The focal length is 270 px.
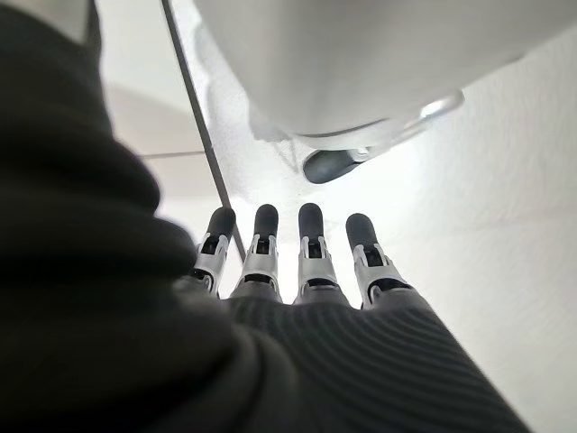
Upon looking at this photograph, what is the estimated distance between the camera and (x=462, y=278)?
562mm

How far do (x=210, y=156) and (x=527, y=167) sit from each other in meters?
0.620

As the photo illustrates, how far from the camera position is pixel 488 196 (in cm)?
52.1

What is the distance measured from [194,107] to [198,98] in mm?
31

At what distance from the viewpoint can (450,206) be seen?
1.766 ft

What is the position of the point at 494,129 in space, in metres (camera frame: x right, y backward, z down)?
(0.425, -0.497, -0.165)

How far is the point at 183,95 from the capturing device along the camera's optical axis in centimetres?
53.9

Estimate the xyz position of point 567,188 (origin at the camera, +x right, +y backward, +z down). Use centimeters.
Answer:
(56.3, -48.9, -5.4)

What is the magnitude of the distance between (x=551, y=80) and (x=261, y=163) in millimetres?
542

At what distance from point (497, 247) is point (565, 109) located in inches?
10.74

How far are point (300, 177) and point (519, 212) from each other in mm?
428

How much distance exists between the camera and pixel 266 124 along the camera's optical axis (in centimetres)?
57.1

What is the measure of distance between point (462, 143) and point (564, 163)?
7.18 inches

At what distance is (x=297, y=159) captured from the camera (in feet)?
1.886

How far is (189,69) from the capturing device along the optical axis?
1.891 feet

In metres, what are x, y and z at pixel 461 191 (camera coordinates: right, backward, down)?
(0.384, -0.529, -0.052)

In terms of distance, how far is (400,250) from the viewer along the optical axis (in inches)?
22.65

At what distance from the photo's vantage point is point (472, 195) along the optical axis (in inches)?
20.73
